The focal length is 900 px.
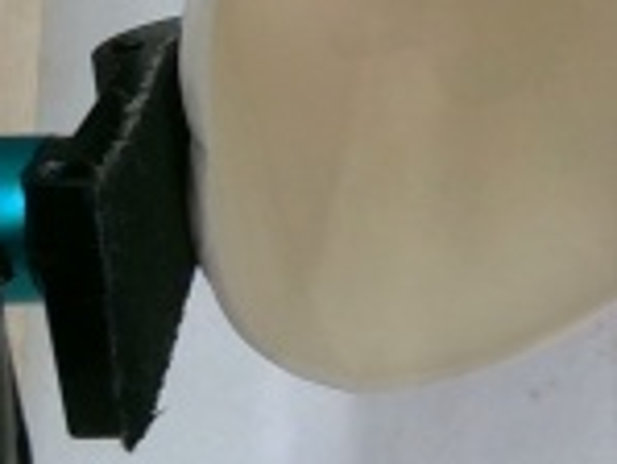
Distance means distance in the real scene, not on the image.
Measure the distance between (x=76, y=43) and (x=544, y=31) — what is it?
14.6cm

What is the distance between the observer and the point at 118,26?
0.23m

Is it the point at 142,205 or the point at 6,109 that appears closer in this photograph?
the point at 142,205

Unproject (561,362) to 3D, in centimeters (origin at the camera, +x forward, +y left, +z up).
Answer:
(22.2, -6.2, -3.2)

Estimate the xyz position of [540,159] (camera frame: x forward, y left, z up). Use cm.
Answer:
(11.3, -3.0, 0.9)

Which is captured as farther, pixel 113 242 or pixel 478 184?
pixel 478 184

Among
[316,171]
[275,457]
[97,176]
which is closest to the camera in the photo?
[97,176]

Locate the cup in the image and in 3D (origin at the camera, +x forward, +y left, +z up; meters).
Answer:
(457, 72), at (0.127, -0.022, 0.023)

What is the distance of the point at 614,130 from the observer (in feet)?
0.34

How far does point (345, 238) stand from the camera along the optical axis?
0.364 feet

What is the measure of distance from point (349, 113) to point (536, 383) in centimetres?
12.0

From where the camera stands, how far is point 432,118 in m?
0.12

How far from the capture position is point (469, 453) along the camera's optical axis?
21.8cm

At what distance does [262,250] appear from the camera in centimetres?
10.2

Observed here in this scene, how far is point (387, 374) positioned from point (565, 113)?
0.04 metres

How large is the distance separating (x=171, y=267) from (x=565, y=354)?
156 millimetres

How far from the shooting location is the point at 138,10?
230 mm

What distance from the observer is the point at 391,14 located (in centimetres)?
13.9
